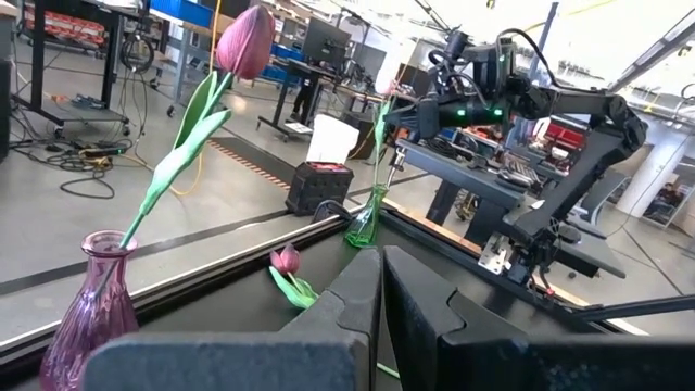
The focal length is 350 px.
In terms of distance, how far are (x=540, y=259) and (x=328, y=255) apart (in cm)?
45.3

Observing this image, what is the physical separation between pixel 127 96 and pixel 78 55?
112.0 centimetres

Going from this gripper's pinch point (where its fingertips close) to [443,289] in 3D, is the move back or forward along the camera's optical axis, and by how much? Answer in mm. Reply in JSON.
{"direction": "back", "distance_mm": 35}

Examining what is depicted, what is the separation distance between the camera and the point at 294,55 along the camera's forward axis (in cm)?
424.9

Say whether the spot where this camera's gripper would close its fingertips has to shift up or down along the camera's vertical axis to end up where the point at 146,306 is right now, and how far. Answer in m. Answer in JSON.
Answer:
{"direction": "down", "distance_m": 0.100}

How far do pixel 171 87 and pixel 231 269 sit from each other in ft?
14.77

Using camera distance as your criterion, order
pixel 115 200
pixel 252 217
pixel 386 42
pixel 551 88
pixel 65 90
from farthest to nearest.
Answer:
pixel 386 42, pixel 65 90, pixel 252 217, pixel 115 200, pixel 551 88

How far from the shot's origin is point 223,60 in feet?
0.74

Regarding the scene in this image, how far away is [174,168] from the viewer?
0.24 m

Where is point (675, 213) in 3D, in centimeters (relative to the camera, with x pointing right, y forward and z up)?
(440.6, 471.4, -19.9)

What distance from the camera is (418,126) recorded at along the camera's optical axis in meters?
0.60

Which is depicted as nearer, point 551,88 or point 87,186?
point 551,88

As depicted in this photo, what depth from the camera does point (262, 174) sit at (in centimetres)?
318.8

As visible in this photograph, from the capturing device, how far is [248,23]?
218 millimetres

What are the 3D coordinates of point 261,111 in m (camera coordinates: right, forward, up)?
(-1.253, 4.921, 1.223)

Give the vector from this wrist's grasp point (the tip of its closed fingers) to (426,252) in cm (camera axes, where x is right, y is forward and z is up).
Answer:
(16.1, 68.7, -10.3)

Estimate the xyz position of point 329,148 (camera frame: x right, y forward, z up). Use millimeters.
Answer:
(-192, 3217, 460)

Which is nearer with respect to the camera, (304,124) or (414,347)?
(414,347)

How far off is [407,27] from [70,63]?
14.172 ft

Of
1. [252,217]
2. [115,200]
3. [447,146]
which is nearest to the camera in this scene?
[447,146]

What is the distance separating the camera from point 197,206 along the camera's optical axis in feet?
7.57

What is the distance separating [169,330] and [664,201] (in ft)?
20.44

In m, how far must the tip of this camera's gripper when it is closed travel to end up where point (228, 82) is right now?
0.18

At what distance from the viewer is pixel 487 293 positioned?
0.71 metres

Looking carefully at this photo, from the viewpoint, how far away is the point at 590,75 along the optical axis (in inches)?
164.85

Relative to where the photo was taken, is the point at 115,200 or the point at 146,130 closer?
the point at 115,200

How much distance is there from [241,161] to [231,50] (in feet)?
10.59
